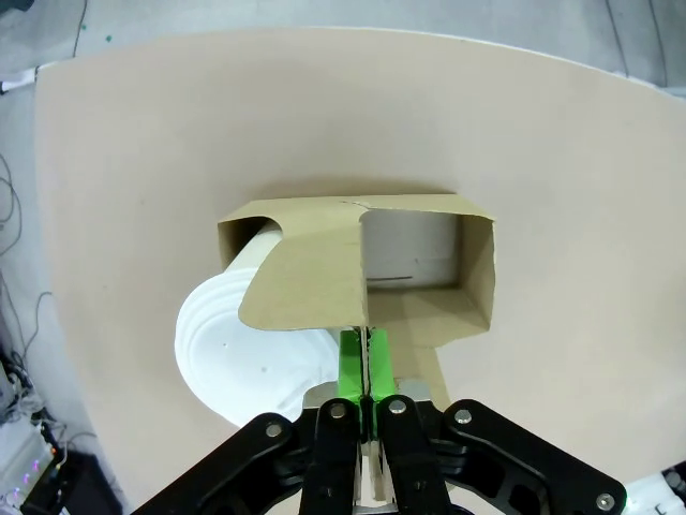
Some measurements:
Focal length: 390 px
point x=162, y=85 depth (from camera): 28.4 cm
est. distance point x=163, y=29 to the carrier at x=322, y=268: 125.5 cm
the carrier at x=322, y=268 camera distance: 17.5 cm
point x=163, y=29 camera distance: 100.3 cm
